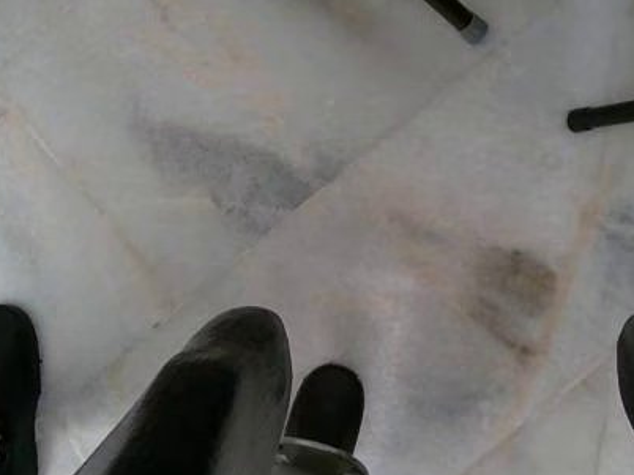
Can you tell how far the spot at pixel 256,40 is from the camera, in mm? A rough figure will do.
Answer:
676 mm.
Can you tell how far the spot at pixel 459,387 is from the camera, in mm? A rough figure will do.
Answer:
622 mm.
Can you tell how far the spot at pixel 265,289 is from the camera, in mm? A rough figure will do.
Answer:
643 mm.
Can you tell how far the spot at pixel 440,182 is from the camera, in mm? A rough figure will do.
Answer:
642 mm.
